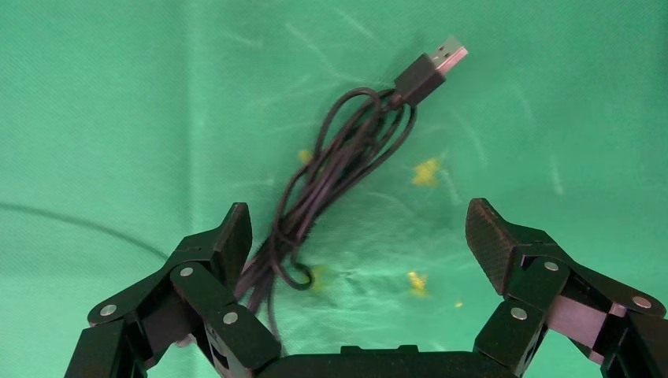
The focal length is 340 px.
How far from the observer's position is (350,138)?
15.9cm

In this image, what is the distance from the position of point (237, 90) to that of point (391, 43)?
0.237ft

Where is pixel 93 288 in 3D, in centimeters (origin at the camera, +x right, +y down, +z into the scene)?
(-11.2, 4.4, 15.7)

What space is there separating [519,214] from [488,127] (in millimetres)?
49

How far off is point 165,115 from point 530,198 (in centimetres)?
18.2

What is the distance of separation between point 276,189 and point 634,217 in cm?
19.6

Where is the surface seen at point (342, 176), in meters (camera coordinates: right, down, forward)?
(0.003, -0.008, 0.162)

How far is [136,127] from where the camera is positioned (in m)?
0.15

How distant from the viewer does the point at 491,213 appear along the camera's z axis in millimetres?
130

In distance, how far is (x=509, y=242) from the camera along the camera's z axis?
11.4cm

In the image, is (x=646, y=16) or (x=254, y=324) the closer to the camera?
(x=254, y=324)

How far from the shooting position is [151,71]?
14.4 cm

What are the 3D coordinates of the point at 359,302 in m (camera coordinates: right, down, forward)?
(0.012, 0.056, 0.177)

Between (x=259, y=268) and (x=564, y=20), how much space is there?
0.19 metres

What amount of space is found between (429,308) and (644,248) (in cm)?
12.9

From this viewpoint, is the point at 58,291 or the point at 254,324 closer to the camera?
the point at 254,324

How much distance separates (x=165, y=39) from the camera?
5.62 inches

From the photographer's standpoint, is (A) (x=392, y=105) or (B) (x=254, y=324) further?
(A) (x=392, y=105)

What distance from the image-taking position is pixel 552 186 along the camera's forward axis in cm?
17.9

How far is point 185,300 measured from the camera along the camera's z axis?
0.10 m

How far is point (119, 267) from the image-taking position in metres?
0.16
